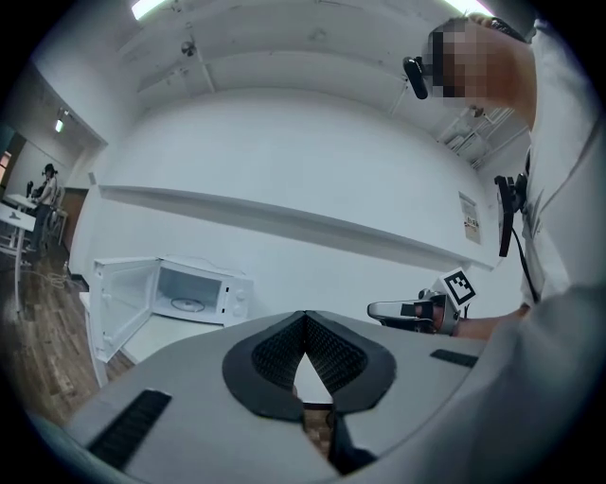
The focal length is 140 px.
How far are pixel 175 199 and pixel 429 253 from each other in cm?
234.9

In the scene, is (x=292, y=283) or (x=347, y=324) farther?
(x=292, y=283)

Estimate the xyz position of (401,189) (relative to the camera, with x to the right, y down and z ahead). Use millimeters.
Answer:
(786, -425, 985)

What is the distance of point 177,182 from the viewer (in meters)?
0.891

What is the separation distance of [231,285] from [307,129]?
1308 mm

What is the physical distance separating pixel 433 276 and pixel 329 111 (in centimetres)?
188.2

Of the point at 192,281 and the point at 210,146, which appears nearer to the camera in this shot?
the point at 192,281

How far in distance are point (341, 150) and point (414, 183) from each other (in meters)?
0.696

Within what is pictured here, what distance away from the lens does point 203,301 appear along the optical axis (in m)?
0.700

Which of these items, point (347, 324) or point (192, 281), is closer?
point (347, 324)

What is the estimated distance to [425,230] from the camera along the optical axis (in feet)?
3.052

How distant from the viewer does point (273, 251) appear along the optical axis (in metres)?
0.981

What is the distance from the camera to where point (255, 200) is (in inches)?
34.83

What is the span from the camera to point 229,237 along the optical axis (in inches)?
38.75

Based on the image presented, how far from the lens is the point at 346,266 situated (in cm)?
98.9

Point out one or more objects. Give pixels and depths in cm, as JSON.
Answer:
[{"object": "microwave", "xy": [194, 295], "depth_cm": 69.7}]

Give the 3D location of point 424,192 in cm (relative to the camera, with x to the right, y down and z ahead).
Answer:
(106.2, -44.0, 100.7)

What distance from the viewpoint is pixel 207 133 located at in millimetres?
1012
